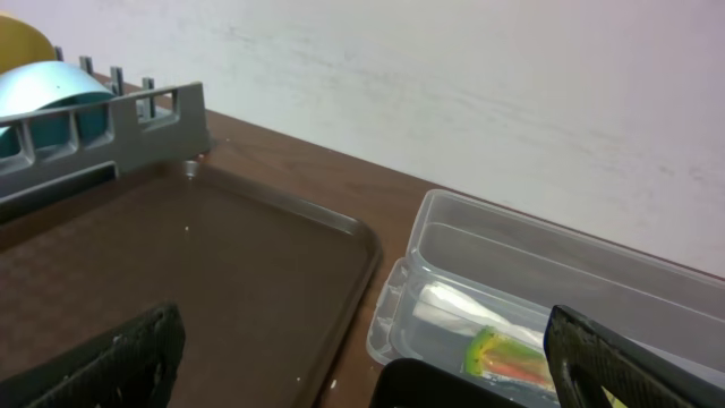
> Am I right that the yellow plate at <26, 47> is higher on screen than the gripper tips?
yes
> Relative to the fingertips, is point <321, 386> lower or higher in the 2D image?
lower
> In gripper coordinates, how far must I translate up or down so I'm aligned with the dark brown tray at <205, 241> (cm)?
12 centimeters down
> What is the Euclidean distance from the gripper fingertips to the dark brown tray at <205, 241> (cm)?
31 centimeters
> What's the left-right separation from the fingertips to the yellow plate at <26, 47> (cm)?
31 centimeters left
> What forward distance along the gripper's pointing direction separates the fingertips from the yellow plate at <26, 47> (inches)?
11 inches
